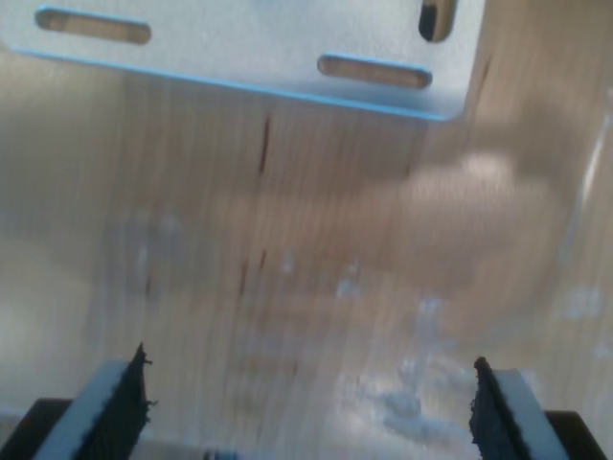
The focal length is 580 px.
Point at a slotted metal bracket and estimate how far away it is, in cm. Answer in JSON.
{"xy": [240, 49], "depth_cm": 15.9}
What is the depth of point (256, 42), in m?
0.158
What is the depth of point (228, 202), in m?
0.169
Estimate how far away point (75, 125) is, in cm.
16.6
